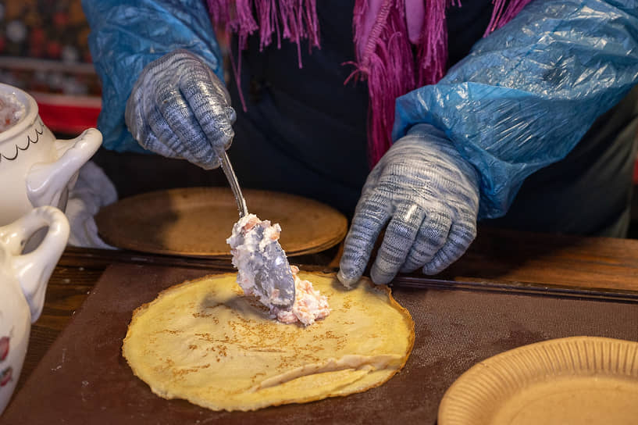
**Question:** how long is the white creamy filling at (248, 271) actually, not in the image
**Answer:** about 10cm

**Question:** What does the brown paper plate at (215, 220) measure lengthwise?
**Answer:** about 25cm

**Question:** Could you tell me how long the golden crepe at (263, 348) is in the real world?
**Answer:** about 22cm

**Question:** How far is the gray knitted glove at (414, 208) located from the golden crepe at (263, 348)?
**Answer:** about 16cm

